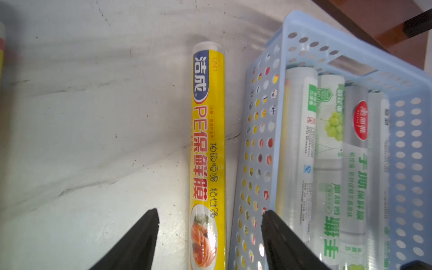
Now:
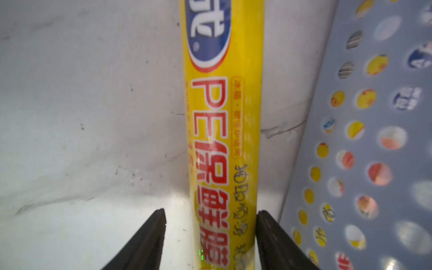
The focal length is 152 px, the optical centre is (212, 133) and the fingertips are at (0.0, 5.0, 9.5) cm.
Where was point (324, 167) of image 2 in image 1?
[248, 151]
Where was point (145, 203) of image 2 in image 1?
[149, 184]
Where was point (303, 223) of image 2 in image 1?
[244, 185]
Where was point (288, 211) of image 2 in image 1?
[238, 181]
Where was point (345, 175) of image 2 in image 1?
[254, 150]
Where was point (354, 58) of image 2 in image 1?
[252, 100]
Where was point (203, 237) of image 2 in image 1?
[195, 184]
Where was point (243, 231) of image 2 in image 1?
[215, 179]
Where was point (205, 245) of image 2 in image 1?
[195, 188]
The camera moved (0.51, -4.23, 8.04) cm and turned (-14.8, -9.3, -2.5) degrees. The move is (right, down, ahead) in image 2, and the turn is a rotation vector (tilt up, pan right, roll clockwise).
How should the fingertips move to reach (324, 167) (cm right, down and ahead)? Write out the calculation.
Same point in image 1: (248, 151)
Lens distortion: small
With the camera's turn undone = (248, 151) rotated by (14.8, 9.3, 2.5) degrees = (276, 114)
Shift in y = 114 - 167 = -53 px
Pixels from centre = 114 - 133 = -19 px
Depth = (focal length · move down - pixels from centre · move ahead) / shift = (152 · (-4.23) - (-19) · 8.04) / (-53) = (-642.96 - (-152.76)) / (-53) = -490.2 / (-53) = 9.2 cm
Right of the camera = (x - centre x) · depth / focal length = (324 - 212) · 9.2 / 152 = 6.8 cm
Down from the camera = (y - centre y) · depth / focal length = (167 - 133) · 9.2 / 152 = 2.1 cm
Offset = (right, down, depth) - fingertips = (6.8, 2.1, 9.2) - (0.0, 5.0, 9.5) = (6.8, -2.9, -0.3) cm
Is that point where the fingertips would close? no
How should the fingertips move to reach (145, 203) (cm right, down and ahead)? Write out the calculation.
Same point in image 1: (149, 184)
Lens distortion: small
With the camera's turn undone = (149, 184) rotated by (14.8, 9.3, 2.5) degrees = (177, 139)
Shift in y = 139 - 203 = -64 px
Pixels from centre = 139 - 133 = 6 px
Depth = (focal length · move down - pixels from centre · move ahead) / shift = (152 · (-4.23) - 6 · 8.04) / (-64) = (-642.96 - 48.24) / (-64) = -691.2 / (-64) = 10.8 cm
Right of the camera ≈ -4.8 cm
Down from the camera ≈ 4.7 cm
Offset = (right, down, depth) - fingertips = (-4.8, 4.7, 10.8) - (0.0, 5.0, 9.5) = (-4.8, -0.3, 1.3) cm
Is that point where the fingertips would close? maybe
